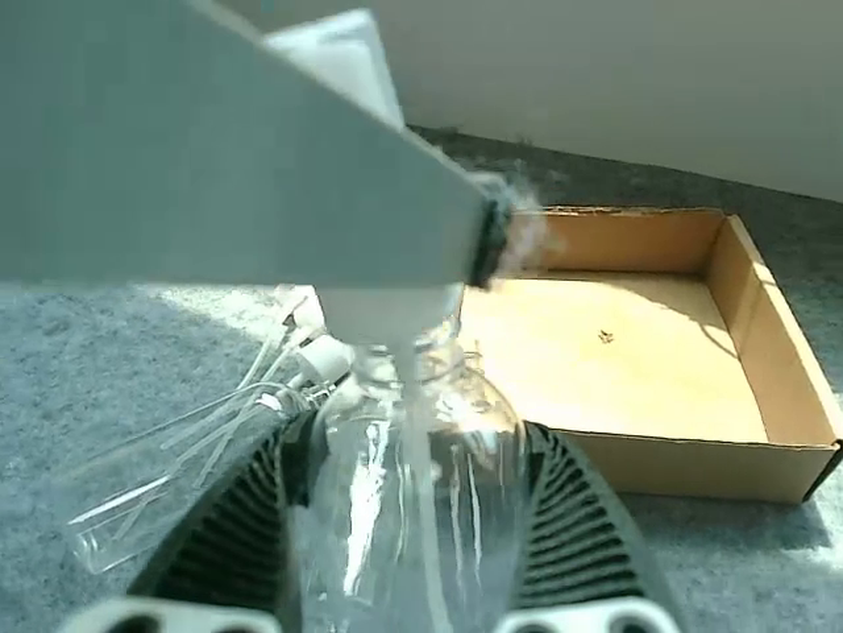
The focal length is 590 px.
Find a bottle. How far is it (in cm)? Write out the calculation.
Pixel: (481, 513)
Edge pixels: (315, 474), (524, 474)
Size in pixels = 524 - 315 = 209 px
Actual size ~ 3.9 cm
Distance from the camera = focal length * actual size / size in pixels = 590 * 3.9 / 209 = 11.0 cm
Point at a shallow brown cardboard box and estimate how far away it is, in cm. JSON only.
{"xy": [653, 343], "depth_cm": 30.8}
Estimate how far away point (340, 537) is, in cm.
10.8
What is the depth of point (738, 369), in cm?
29.1
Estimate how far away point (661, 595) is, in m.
0.08
